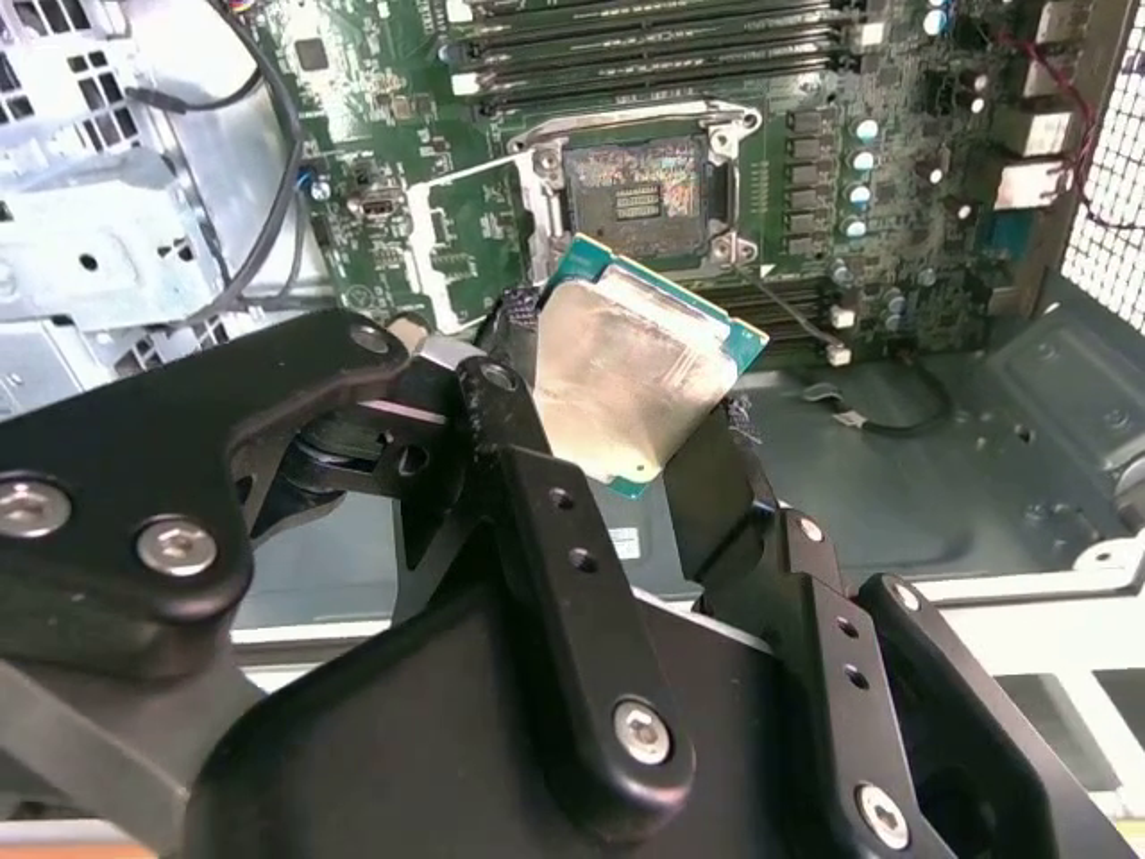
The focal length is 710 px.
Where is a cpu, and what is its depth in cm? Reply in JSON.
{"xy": [632, 371], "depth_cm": 14.2}
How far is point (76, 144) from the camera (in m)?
0.26
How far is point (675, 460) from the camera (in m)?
0.16
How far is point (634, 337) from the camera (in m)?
0.14
